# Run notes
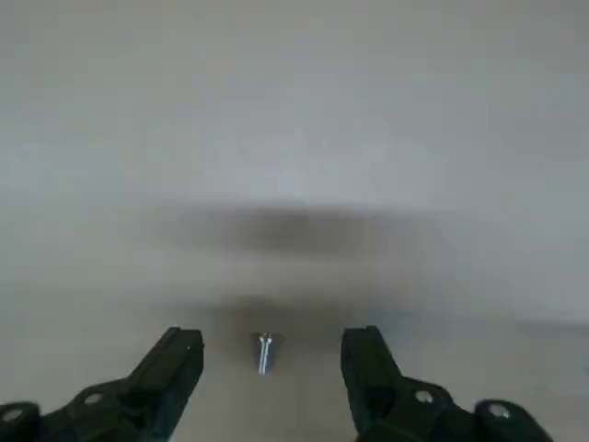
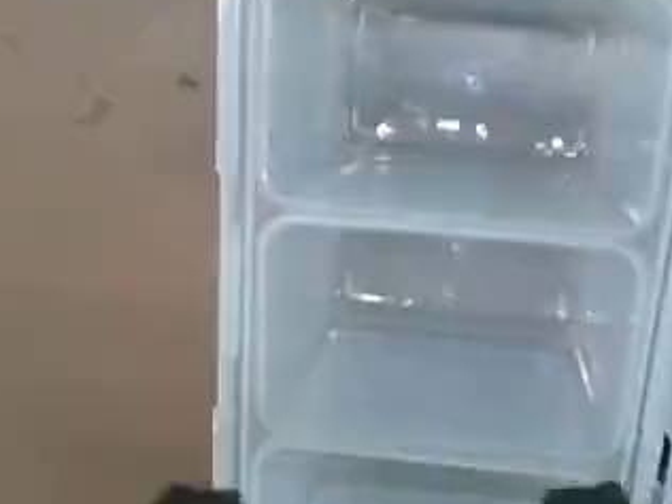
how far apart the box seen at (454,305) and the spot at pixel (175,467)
Close to 124 mm.

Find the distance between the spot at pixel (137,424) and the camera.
About 318 mm from the camera.

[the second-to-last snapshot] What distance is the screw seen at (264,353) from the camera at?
The screw seen at (264,353) sits about 253 mm away.

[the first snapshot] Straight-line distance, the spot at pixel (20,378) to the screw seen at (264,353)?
About 179 mm.

